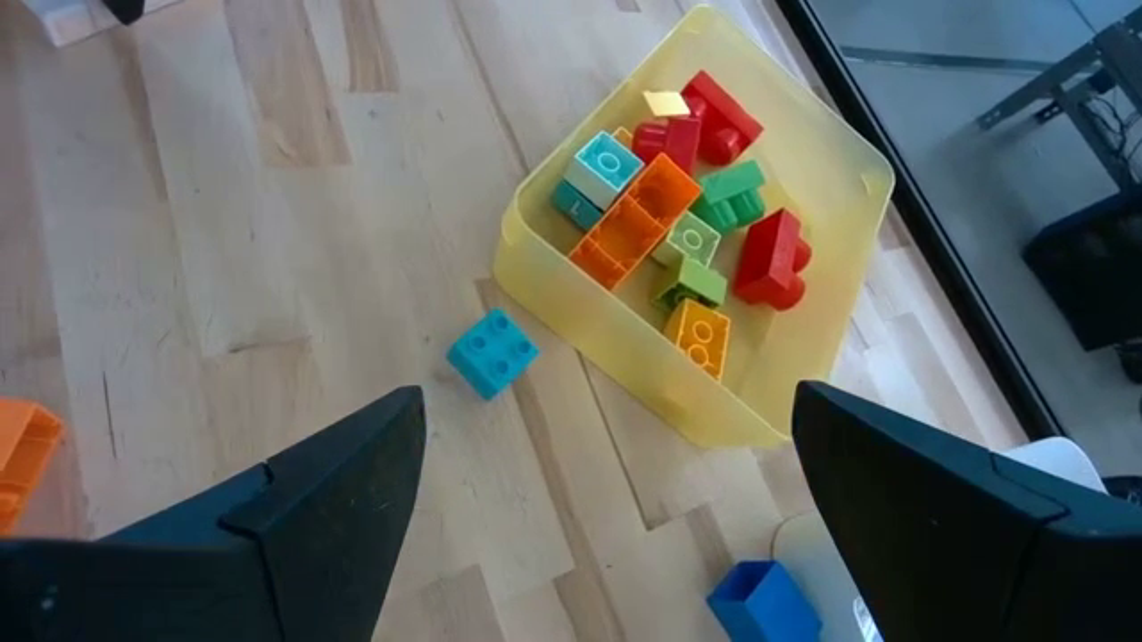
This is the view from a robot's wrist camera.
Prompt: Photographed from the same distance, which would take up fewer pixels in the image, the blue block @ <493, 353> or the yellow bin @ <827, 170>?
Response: the blue block

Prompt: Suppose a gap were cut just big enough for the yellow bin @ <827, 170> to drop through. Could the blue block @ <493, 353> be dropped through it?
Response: yes

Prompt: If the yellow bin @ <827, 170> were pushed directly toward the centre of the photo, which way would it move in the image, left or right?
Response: left

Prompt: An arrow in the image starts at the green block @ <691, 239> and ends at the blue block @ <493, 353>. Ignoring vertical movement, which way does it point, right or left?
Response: left

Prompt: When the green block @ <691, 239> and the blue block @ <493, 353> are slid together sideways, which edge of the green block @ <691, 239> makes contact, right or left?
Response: left

